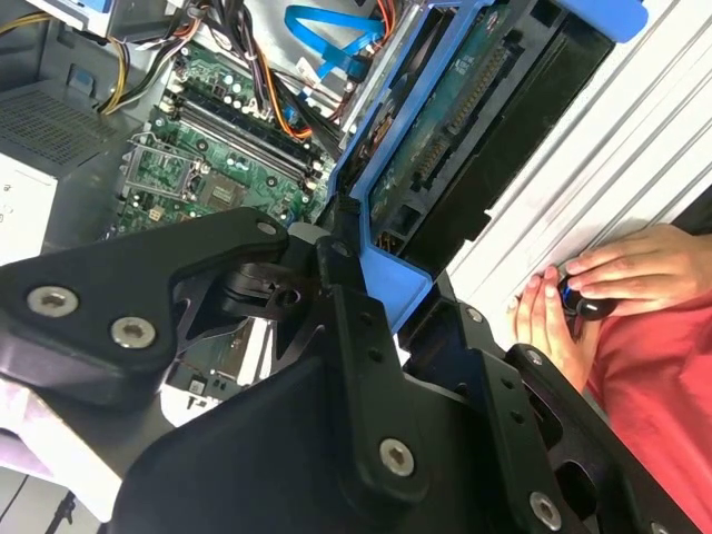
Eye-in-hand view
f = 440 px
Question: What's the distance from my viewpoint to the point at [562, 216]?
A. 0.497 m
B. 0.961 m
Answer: A

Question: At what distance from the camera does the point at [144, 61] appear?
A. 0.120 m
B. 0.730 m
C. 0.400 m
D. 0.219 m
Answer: C

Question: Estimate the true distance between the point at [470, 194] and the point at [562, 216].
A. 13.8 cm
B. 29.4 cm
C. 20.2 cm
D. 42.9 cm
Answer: D

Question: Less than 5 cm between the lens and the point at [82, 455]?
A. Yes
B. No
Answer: B

